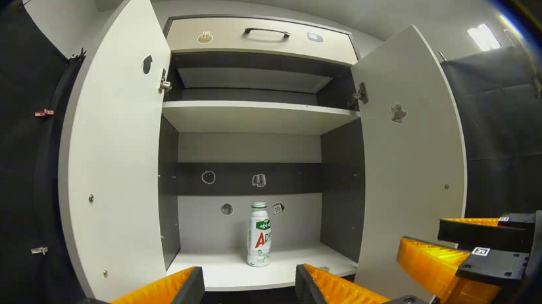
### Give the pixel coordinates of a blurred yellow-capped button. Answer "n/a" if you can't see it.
n/a

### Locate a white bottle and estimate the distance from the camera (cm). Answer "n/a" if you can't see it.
(259, 234), 49.6cm

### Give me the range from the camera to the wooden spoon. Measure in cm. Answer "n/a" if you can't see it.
n/a

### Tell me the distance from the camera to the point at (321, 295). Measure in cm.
9.2

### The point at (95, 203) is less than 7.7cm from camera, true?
no

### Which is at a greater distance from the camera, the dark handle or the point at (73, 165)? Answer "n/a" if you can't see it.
dark handle

